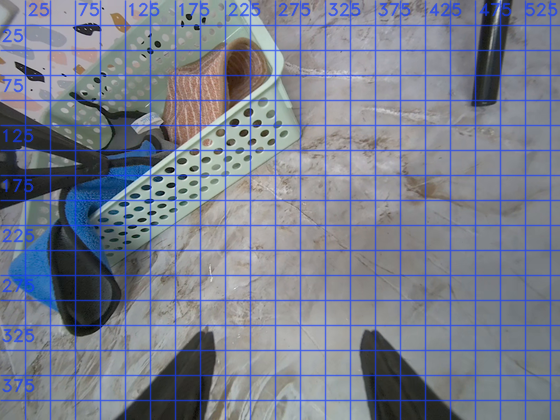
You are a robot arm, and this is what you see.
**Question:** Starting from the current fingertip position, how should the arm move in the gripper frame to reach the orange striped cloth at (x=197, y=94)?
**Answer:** 118 millimeters left; 76 millimeters up; 264 millimeters forward.

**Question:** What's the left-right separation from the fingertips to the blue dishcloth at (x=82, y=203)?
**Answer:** 193 millimeters left.

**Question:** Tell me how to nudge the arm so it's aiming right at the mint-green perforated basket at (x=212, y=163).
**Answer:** 76 millimeters left; 23 millimeters up.

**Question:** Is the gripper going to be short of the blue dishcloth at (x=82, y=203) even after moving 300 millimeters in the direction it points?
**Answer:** No.

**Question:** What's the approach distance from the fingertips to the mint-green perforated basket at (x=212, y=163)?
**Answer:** 159 millimeters.

